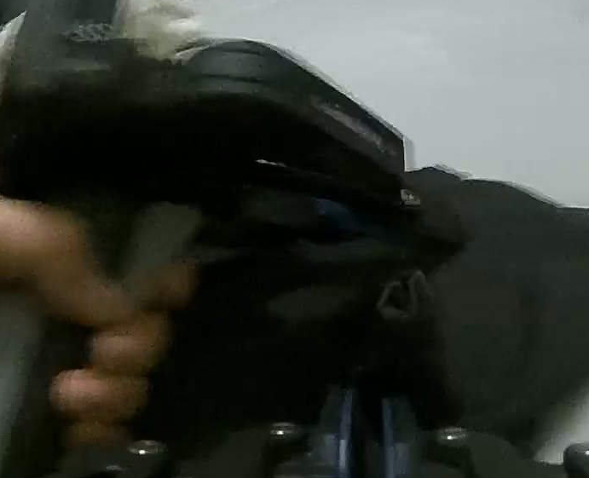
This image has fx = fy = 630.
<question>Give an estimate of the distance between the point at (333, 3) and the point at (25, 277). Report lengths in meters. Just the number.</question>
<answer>0.793</answer>
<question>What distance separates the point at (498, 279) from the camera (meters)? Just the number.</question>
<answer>0.231</answer>
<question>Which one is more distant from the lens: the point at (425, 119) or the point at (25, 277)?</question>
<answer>point at (425, 119)</answer>
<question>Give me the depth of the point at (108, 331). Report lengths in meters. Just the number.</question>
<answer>0.165</answer>
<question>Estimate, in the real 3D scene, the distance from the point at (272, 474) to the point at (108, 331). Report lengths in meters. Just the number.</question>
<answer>0.090</answer>
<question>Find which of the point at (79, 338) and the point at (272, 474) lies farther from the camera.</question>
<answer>point at (79, 338)</answer>
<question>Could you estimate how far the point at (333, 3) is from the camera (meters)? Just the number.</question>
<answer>0.857</answer>
